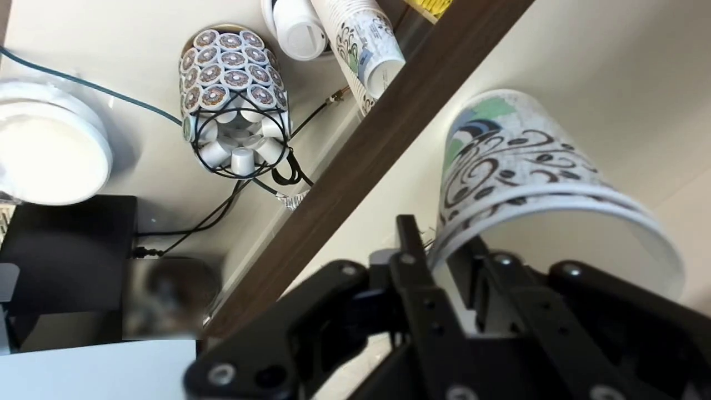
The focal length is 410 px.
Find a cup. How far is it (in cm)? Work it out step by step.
Position in the image: (243, 154)
Opposite edges: (243, 147), (243, 175)
Span in the image = 175 − 147 = 28 px
Real span ≈ 5.3 cm
Distance = focal length × real span ÷ span in the image = 410 × 5.3 ÷ 28 = 77.6 cm
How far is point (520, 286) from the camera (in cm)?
11.1
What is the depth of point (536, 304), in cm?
9.8
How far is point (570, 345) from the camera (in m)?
0.083
